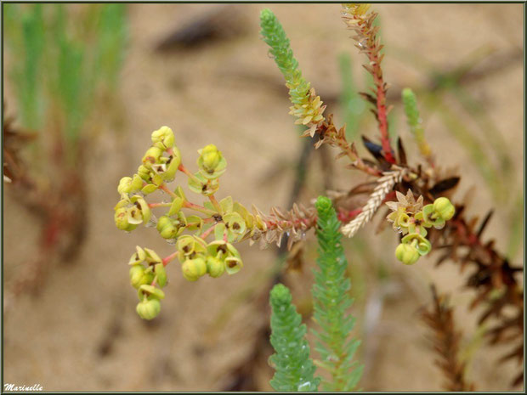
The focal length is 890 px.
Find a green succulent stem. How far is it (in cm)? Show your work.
Position in the image: (334, 305)
Edges: (324, 196), (341, 390)
Size in pixels = √((341 − 324)² + (390 − 196)²) = 195 px
Physical size ≈ 4.5 cm
Depth = focal length × physical size ÷ size in pixels = 890 × 4.5 ÷ 195 = 20.5 cm
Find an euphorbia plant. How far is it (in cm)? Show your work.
Position in the image: (241, 225)
Edges: (116, 208), (459, 177)
Size in pixels = √((459 − 116)² + (208 − 177)²) = 344 px
Physical size ≈ 7.1 cm
Depth = focal length × physical size ÷ size in pixels = 890 × 7.1 ÷ 344 = 18.4 cm
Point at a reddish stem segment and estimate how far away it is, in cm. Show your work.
Position in the image: (382, 106)
Edges: (375, 52), (390, 162)
Size in pixels = √((390 − 375)² + (162 − 52)²) = 111 px
Physical size ≈ 2.5 cm
Depth = focal length × physical size ÷ size in pixels = 890 × 2.5 ÷ 111 = 20.0 cm
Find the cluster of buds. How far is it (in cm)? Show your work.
Position in the image: (180, 222)
Edges: (158, 312), (167, 126)
Size in pixels = √((167 − 158)² + (312 − 126)²) = 186 px
Physical size ≈ 3.7 cm
Depth = focal length × physical size ÷ size in pixels = 890 × 3.7 ÷ 186 = 17.7 cm
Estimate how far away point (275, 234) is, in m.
0.188
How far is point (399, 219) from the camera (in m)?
0.177
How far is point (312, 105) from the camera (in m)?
0.185
